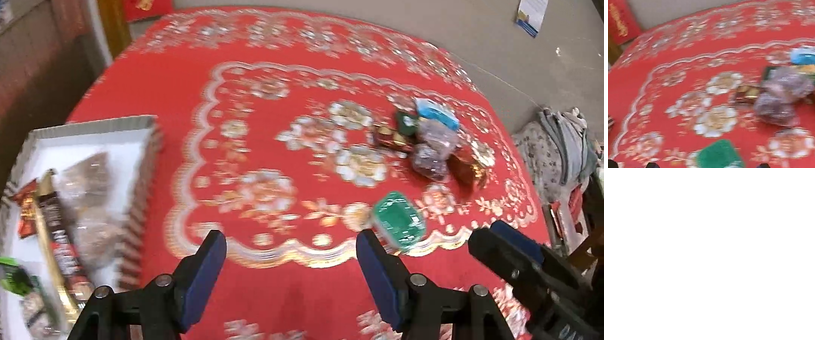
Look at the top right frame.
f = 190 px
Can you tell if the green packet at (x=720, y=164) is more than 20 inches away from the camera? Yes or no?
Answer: No.
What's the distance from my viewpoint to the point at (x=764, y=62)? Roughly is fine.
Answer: The distance between the camera and the point at (x=764, y=62) comes out to 12 inches.
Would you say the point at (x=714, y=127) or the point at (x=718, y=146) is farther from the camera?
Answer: From the camera's viewpoint, the farther of the point at (x=714, y=127) and the point at (x=718, y=146) is the point at (x=714, y=127).
